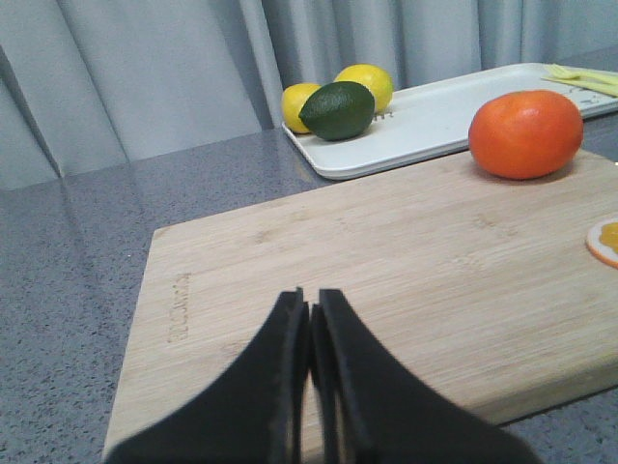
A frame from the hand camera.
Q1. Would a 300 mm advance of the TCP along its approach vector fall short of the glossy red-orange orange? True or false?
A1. false

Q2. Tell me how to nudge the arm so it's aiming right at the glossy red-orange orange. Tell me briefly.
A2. About 141 mm right and 11 mm up.

